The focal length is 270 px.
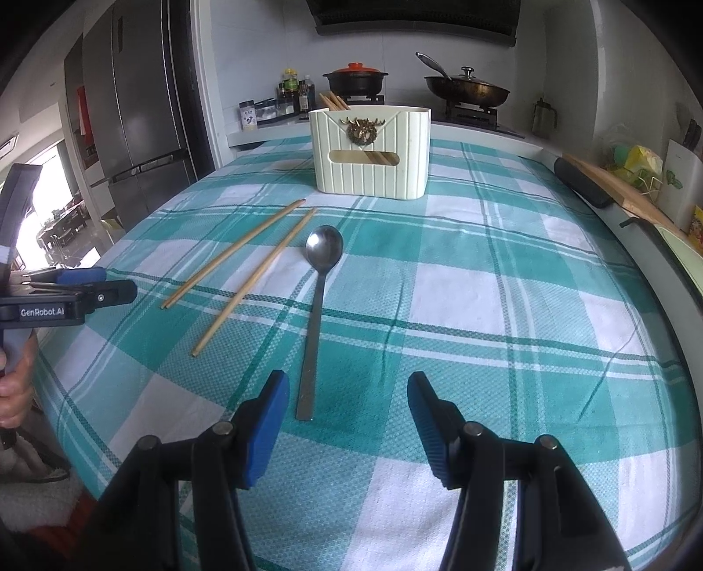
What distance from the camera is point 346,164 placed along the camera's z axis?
1.089 ft

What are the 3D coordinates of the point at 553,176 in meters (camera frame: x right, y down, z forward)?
(0.519, -0.319, 0.472)

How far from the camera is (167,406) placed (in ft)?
0.480

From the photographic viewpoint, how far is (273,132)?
725mm

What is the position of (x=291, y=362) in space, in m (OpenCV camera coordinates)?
(-0.037, 0.039, 0.174)

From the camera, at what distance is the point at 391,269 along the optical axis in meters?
0.238

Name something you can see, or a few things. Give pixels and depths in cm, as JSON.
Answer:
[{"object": "spoon", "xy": [317, 308], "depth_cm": 20.7}]

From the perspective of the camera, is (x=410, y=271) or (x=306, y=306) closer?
(x=306, y=306)

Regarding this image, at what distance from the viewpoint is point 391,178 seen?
12.89 inches

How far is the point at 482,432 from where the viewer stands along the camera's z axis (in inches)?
2.78

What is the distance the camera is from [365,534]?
0.094m

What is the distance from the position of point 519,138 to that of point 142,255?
3.186 ft

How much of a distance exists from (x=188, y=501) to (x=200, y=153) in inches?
40.56

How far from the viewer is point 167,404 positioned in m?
0.148

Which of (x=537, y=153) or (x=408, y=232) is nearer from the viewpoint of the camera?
(x=408, y=232)

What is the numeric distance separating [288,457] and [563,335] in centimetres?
22.1

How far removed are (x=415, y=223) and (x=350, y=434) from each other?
9.50 inches

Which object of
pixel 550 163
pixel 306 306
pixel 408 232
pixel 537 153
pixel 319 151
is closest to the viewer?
pixel 306 306
